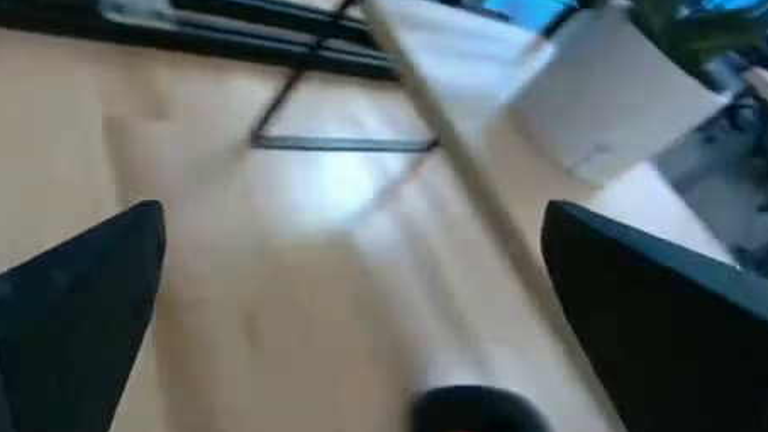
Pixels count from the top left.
Would a gripper nudging the potted plant at (x=621, y=94) straight to the image's vertical midline push it right or left?
left
To keep a napkin apart from the potted plant at (x=621, y=94), which side of the photo, left or right, should it be placed on?
left
